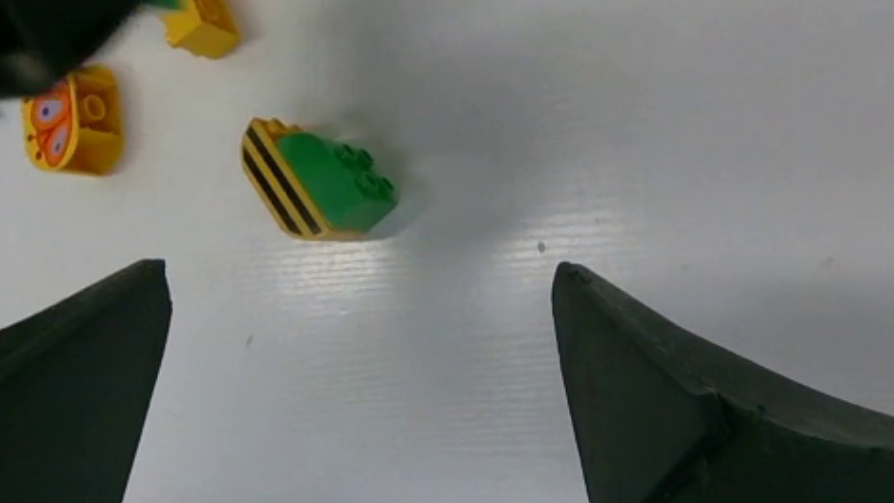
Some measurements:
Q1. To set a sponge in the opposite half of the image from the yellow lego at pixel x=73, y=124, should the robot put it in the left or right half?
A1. Right.

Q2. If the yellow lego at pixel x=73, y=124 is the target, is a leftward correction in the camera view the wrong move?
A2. No.

